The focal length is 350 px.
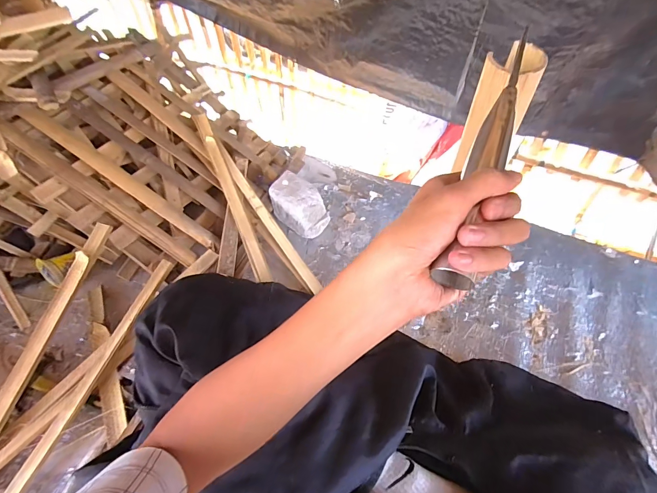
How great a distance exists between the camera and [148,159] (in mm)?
773

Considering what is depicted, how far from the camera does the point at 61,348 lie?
65.9cm

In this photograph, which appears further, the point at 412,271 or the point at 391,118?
the point at 391,118

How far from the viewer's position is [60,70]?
31.71 inches

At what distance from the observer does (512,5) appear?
2.971 feet

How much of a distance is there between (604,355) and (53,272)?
113.3 cm

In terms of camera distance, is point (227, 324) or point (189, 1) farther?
point (189, 1)

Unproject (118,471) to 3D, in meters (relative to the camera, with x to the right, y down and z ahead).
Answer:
(-0.163, 0.175, 0.269)

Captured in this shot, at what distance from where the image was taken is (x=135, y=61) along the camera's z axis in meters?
0.859

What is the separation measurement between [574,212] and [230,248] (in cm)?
144.4

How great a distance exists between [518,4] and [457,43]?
6.81 inches

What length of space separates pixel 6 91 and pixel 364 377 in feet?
2.808

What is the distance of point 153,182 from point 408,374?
0.690 metres

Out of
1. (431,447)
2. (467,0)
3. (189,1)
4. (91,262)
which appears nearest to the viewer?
(431,447)

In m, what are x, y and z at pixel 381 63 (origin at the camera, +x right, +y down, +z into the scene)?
(0.187, -0.639, 1.218)

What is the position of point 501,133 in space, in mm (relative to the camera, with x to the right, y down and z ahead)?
(143, -93, 286)

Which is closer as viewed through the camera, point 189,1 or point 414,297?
point 414,297

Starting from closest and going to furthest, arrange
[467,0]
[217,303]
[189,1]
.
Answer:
[217,303], [467,0], [189,1]

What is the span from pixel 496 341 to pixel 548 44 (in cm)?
78.9

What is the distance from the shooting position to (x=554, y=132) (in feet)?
3.881

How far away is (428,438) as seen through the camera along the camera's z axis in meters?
0.496

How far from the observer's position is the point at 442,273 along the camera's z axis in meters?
0.262

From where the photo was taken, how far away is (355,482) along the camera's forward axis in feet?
1.406
